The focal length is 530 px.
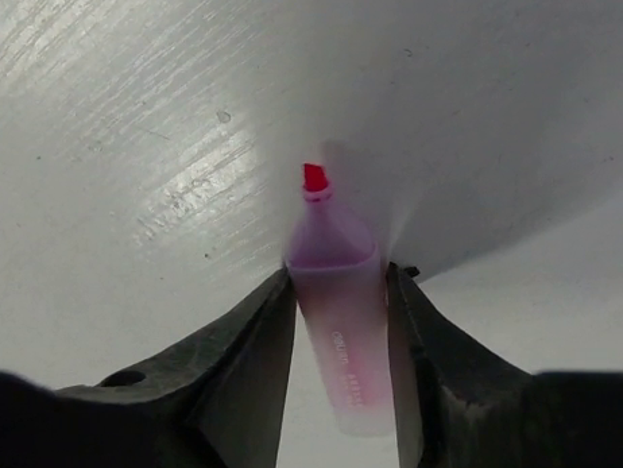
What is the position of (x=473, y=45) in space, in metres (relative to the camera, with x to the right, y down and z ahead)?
(0.034, -0.039, 0.106)

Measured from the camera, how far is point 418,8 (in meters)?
0.10

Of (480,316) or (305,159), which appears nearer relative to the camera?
(305,159)

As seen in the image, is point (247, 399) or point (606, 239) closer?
point (247, 399)

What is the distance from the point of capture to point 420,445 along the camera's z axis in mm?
77

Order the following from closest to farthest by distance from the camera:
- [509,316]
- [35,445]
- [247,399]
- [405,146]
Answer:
[35,445] → [247,399] → [405,146] → [509,316]

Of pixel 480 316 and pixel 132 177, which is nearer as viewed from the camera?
pixel 132 177

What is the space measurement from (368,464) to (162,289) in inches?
4.63

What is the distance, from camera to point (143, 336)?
0.571 ft

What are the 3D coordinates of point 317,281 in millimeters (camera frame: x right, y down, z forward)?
(2, 12, 143)

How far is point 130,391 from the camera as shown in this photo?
0.07m

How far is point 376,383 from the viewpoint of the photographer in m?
0.17

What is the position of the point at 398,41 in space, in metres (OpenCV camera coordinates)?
(0.018, -0.040, 0.107)

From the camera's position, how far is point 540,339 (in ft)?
0.53

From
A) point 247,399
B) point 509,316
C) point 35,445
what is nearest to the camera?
point 35,445

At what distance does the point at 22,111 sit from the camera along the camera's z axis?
0.12 meters

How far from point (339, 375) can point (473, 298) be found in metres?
0.05

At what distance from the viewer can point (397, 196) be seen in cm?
13.2

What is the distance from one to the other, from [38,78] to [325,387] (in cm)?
12.2

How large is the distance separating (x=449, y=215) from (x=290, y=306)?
49 millimetres

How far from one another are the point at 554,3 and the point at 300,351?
0.12 m

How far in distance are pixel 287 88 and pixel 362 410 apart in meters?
0.12

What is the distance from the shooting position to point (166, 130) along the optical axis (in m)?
0.12
